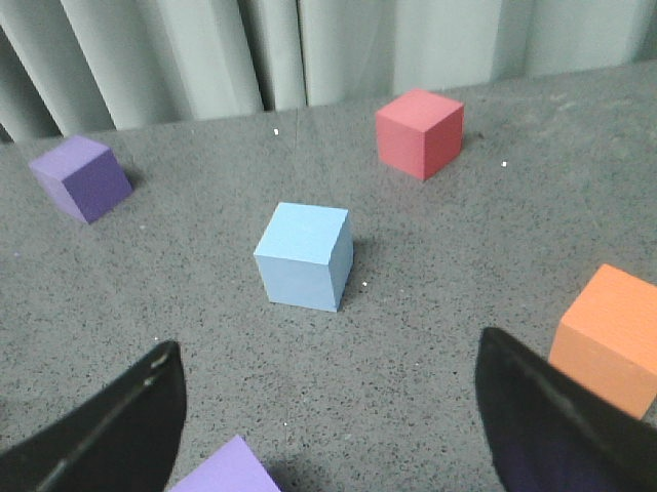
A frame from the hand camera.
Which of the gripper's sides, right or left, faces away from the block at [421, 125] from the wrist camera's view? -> Left.
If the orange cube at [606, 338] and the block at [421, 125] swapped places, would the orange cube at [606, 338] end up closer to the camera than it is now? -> No.
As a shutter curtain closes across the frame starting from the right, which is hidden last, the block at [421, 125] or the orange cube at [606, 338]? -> The block.
